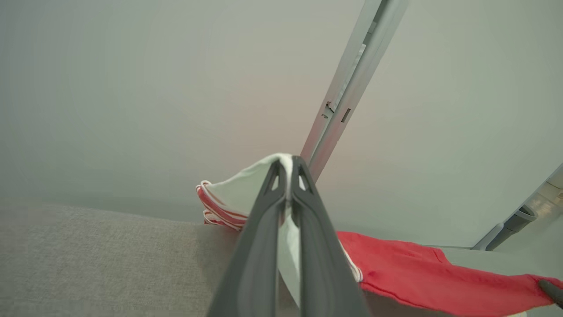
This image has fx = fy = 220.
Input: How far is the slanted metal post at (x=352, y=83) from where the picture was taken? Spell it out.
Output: forty-seven centimetres
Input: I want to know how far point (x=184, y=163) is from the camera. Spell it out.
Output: forty-nine centimetres
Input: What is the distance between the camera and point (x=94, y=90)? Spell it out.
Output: thirty-eight centimetres
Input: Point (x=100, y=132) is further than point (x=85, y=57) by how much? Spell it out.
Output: six centimetres
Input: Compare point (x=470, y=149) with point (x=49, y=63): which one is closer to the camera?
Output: point (x=49, y=63)
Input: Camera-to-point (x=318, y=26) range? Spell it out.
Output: forty centimetres
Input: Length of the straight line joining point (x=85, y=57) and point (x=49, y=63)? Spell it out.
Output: seven centimetres
